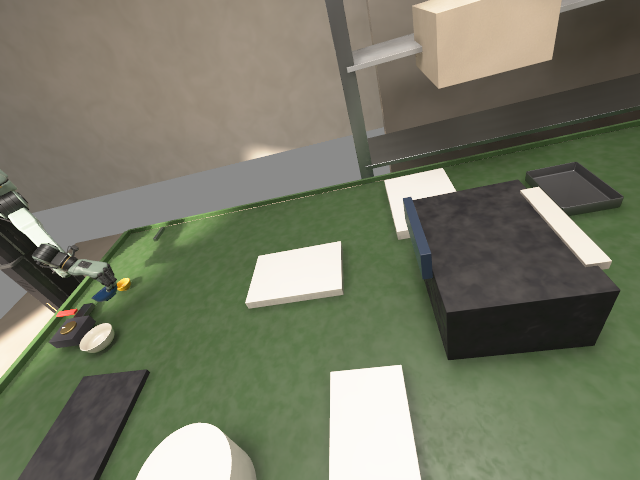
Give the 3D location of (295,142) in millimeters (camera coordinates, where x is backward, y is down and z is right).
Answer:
(-4930, -1515, -381)

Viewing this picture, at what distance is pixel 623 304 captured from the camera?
0.968 metres

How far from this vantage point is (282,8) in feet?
12.696

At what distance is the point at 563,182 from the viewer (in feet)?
4.783

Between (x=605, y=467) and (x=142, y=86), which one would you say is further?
(x=142, y=86)

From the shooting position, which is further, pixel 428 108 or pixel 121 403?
pixel 428 108

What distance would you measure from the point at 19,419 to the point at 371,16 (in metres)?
2.766

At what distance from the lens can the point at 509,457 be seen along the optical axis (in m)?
0.762

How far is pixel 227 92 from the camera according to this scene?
4505mm

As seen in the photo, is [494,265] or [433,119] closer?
[494,265]

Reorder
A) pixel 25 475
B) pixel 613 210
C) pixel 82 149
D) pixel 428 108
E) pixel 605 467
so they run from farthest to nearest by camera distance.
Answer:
pixel 82 149 > pixel 428 108 > pixel 613 210 > pixel 25 475 > pixel 605 467

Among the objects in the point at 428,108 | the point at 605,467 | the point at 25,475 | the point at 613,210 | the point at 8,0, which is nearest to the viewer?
the point at 605,467

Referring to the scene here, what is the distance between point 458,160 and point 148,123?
4739mm

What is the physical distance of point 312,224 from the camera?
1737 mm

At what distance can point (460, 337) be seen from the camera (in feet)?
2.950

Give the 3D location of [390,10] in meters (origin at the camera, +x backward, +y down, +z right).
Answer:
(-2.051, -1.484, 0.456)

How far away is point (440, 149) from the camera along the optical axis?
1.875 meters

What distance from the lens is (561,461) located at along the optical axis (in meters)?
0.732

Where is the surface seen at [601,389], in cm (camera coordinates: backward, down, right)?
(-81.8, 38.5, 72.6)

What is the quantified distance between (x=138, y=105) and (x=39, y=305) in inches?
117.38

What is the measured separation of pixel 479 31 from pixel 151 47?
14.565 feet

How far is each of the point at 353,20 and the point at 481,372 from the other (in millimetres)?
4308

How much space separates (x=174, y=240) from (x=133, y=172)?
4202 mm
